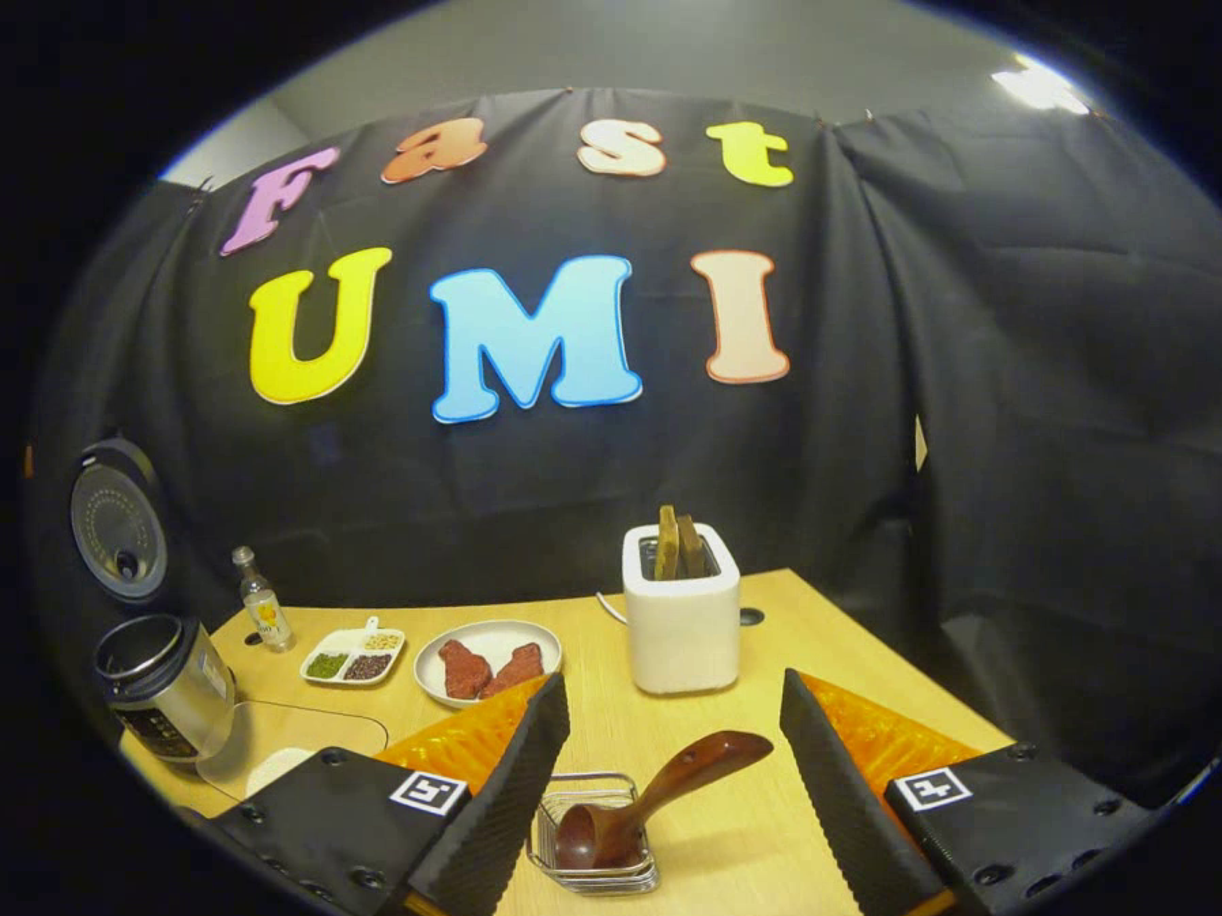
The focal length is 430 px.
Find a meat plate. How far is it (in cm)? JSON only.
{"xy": [486, 664], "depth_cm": 50.2}
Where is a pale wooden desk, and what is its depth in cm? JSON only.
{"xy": [886, 655], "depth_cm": 47.6}
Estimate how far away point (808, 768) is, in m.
0.097
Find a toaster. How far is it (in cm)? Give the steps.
Location: (681, 625)
Opposite edges: (626, 610), (739, 606)
Span in pixels = √((739 − 626)² + (610 − 606)²) = 113 px
Actual span ≈ 11.8 cm
Distance from the camera = focal length × actual span ÷ span in pixels = 430 × 11.8 ÷ 113 = 44.9 cm
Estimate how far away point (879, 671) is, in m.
0.446
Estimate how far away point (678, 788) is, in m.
0.166
